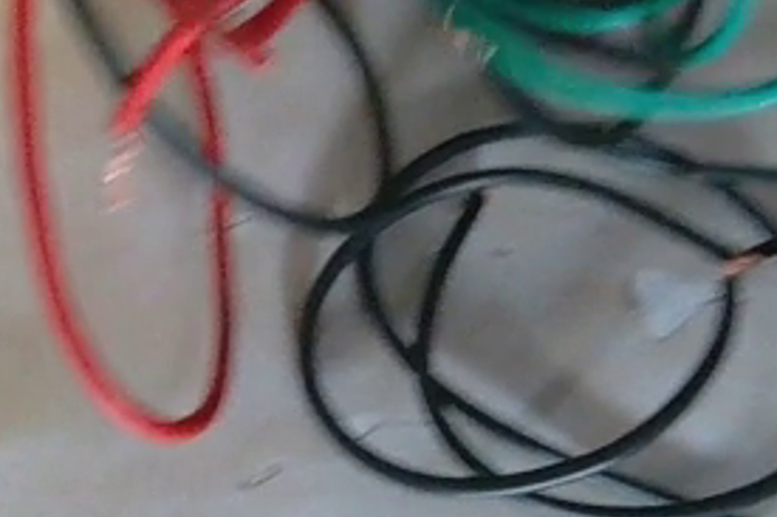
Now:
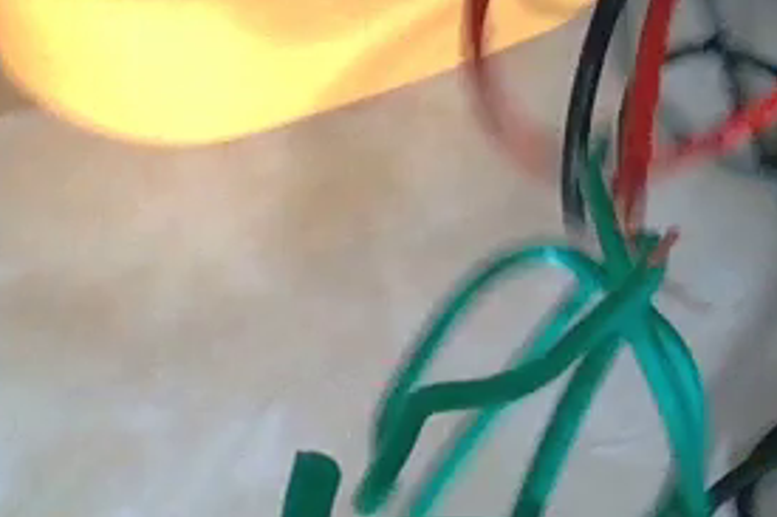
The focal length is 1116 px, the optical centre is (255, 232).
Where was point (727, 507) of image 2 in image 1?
[348, 271]
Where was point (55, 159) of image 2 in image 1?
out of view
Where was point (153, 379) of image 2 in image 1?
out of view
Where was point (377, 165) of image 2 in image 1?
out of view
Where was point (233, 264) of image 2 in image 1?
out of view
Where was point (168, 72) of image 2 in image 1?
out of view
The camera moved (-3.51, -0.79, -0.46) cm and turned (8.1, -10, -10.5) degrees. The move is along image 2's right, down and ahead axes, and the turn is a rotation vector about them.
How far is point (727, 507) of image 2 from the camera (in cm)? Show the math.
Same point in image 1: (348, 271)
Lens distortion: small
Without the rotation = (348, 271) rotated by (-8.1, 10, 10.5) degrees = (527, 470)
Parallax in x = 527 - 727 = -200 px
Pixels from centre = 527 - 255 = 272 px
Depth = (focal length · move right - pixels from centre · move ahead) / parallax = (1116 · (-3.51) - 272 · (-0.46)) / (-200) = (-3917.16 - (-125.12)) / (-200) = -3792.04 / (-200) = 19.0 cm
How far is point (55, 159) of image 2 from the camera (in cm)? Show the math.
Same point in image 1: out of view, so can't triangulate
Depth ≈ 20.8 cm
